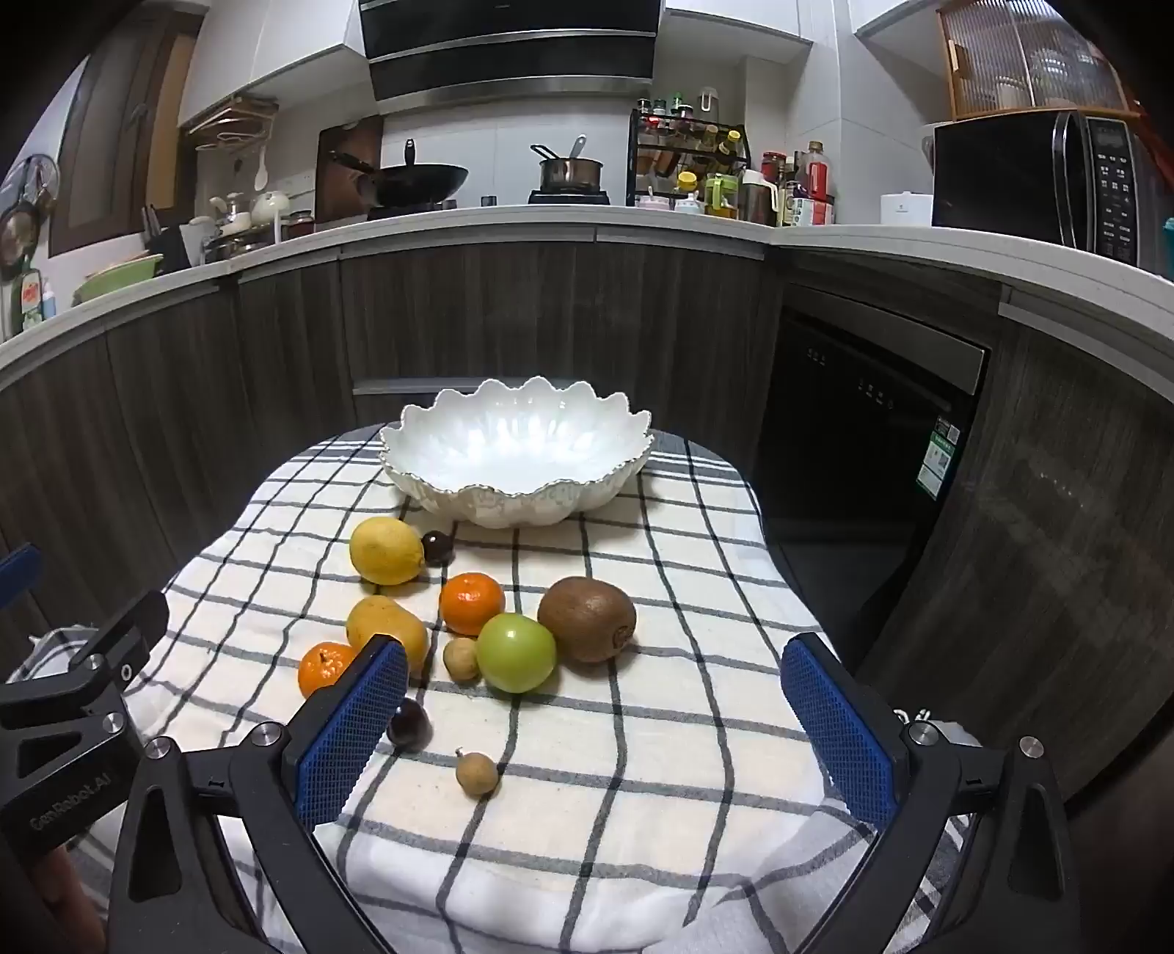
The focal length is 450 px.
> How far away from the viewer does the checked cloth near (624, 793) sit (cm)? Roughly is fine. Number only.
21
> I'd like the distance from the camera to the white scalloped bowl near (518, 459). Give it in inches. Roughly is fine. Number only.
21
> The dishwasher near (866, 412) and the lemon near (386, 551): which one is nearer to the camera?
lemon
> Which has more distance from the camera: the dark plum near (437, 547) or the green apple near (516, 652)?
dark plum
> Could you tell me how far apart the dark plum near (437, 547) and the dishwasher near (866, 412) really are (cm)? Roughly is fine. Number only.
57
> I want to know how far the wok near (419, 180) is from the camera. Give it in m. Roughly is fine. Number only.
0.87
